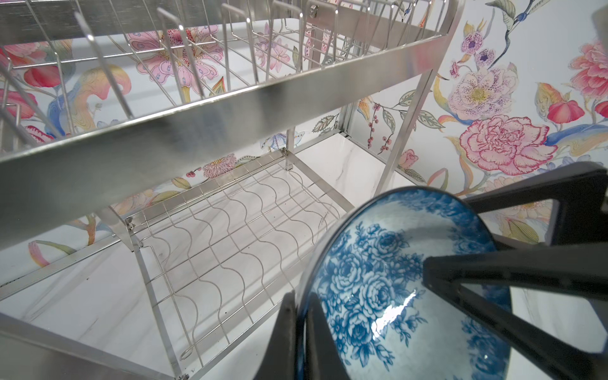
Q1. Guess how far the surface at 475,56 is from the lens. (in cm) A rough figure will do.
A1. 46 centimetres.

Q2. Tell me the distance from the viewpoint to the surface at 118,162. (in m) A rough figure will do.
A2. 0.08 metres.

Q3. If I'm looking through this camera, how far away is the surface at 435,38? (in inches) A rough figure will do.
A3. 8 inches.

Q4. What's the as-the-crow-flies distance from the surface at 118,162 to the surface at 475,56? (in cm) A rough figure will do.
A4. 64 centimetres.

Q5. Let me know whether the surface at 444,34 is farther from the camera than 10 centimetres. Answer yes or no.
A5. Yes.

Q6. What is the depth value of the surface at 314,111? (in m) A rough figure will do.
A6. 0.14 metres.

